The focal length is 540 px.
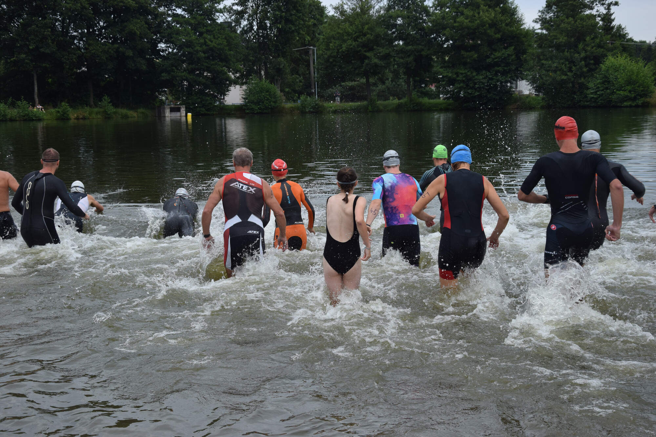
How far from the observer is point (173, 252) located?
9.48 meters

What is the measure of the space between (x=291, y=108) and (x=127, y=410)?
212 ft

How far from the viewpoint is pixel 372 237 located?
417 inches

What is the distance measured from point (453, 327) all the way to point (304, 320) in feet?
5.49

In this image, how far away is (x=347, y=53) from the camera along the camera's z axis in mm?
69938

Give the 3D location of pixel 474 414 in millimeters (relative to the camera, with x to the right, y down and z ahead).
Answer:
(1154, 1546, 4250)

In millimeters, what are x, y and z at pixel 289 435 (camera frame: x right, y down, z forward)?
(-293, 1632, 4059)

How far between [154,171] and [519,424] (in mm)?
17859

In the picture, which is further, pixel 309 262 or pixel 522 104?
pixel 522 104

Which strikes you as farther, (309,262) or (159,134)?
(159,134)

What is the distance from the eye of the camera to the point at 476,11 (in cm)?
6266

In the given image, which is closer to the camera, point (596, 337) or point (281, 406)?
point (281, 406)

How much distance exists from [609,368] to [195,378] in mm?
3741

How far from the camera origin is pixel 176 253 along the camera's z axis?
9.41m

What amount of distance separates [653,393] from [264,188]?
4757mm

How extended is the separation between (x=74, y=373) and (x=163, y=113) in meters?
64.1

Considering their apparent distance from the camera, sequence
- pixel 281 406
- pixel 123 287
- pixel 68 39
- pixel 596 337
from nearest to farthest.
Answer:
pixel 281 406, pixel 596 337, pixel 123 287, pixel 68 39

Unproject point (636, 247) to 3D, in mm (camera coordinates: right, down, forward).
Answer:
(5127, 474, 8953)

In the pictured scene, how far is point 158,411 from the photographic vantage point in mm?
4383

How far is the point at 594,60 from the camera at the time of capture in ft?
204

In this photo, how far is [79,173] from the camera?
19.2 meters

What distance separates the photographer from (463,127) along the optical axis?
36.4m

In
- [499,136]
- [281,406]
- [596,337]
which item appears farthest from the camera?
[499,136]
